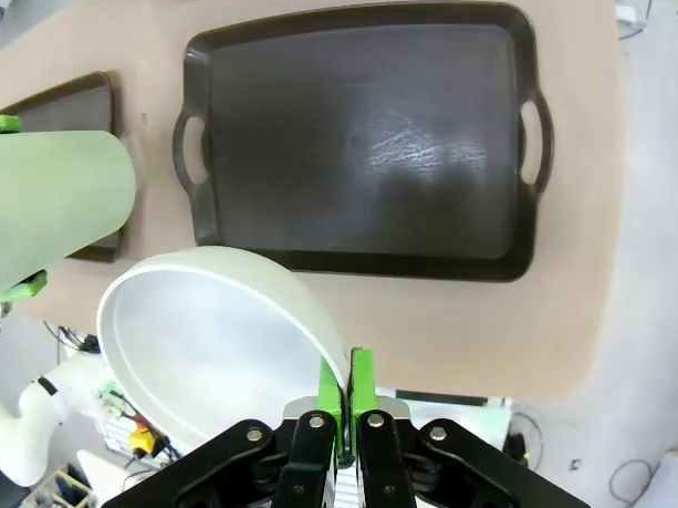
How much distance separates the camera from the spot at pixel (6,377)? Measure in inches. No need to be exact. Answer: Roughly 101 in from the viewpoint.
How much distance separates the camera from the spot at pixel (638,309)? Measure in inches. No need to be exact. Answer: Roughly 47 in from the viewpoint.
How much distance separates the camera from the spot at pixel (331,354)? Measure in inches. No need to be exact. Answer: Roughly 5 in from the viewpoint.
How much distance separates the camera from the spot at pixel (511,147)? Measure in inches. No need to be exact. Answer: Roughly 15 in from the viewpoint.
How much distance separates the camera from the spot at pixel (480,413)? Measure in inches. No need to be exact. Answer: Roughly 24 in from the viewpoint.
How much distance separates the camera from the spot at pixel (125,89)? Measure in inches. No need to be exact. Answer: Roughly 19 in from the viewpoint.
